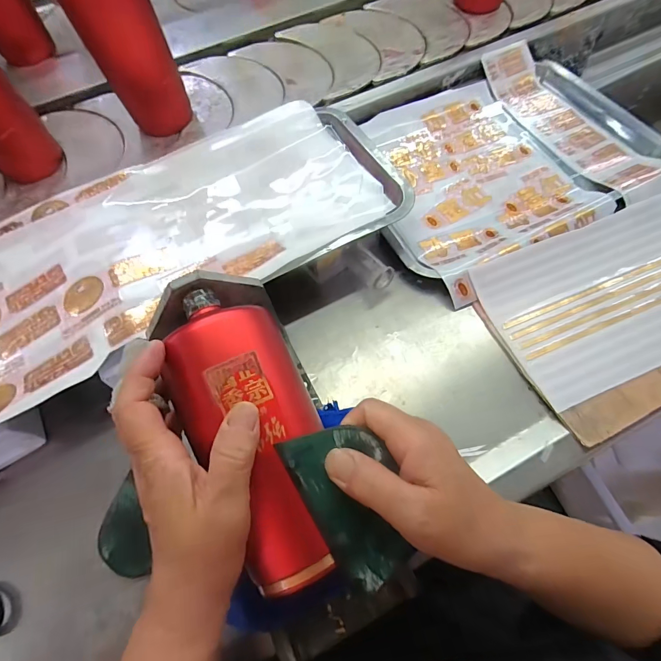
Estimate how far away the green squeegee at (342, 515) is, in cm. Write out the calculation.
Edges: (301, 437), (379, 587)
True size ≈ 9.9 cm
Size in the image = √((379 - 301)² + (587 - 437)²) = 169 px
Focal length ≈ 380 px
Distance = focal length · true size / size in the image = 380 · 9.9 / 169 = 22.3 cm
